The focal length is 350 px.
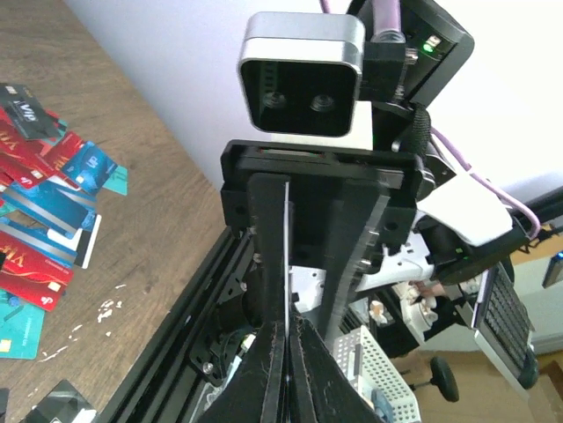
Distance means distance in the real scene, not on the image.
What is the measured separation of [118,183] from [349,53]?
49.9 centimetres

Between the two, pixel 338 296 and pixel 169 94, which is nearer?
pixel 338 296

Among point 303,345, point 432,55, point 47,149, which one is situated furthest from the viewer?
point 47,149

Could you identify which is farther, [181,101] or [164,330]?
[181,101]

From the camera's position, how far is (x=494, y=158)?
662 mm

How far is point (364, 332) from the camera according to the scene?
0.784 metres

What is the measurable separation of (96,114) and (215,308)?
371 millimetres

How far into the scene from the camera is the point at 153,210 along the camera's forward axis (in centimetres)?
56.1

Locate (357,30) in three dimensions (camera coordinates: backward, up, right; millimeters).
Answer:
(-115, 62, 24)

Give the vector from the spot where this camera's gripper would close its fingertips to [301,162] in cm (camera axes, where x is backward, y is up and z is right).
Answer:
(-6.8, 5.9, 0.7)

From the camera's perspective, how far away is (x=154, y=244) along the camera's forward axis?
0.527 meters

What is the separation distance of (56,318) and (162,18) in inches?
22.69

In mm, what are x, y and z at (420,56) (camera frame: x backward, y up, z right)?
(-190, 88, 76)

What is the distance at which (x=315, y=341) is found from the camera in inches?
3.00

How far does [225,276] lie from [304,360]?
580 mm

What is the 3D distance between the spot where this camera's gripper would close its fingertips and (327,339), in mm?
38

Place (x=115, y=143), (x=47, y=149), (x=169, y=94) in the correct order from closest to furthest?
(x=47, y=149)
(x=115, y=143)
(x=169, y=94)

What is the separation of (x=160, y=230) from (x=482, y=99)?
603mm

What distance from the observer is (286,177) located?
0.509ft

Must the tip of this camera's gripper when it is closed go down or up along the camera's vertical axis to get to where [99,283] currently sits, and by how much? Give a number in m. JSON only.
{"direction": "down", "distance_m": 0.050}

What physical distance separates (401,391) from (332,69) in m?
0.929

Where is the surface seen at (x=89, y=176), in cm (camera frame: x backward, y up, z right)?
(-48.7, 5.4, -27.9)

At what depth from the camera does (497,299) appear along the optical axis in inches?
26.96

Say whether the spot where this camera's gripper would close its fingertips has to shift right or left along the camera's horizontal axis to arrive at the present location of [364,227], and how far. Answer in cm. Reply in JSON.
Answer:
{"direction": "right", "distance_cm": 3.2}

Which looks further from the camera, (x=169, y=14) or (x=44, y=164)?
(x=169, y=14)

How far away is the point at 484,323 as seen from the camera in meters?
0.634

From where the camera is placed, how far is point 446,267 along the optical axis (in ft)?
1.496
